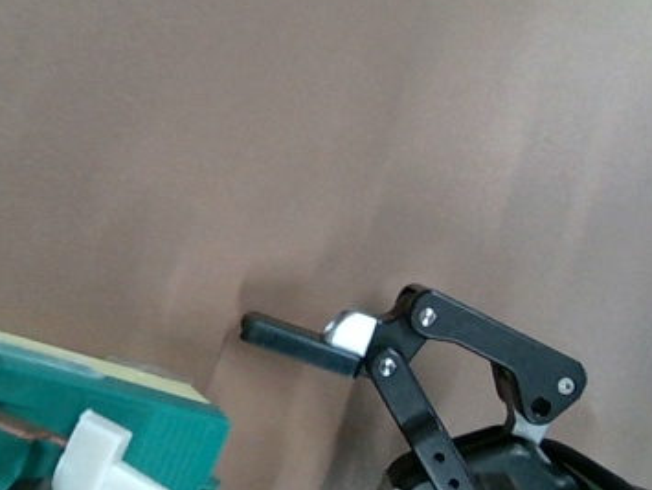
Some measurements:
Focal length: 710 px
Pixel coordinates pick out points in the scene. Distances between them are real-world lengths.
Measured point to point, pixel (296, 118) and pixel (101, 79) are 64 millimetres apart.
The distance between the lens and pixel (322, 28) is 230 millimetres.
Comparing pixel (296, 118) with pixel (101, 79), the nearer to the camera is pixel (101, 79).
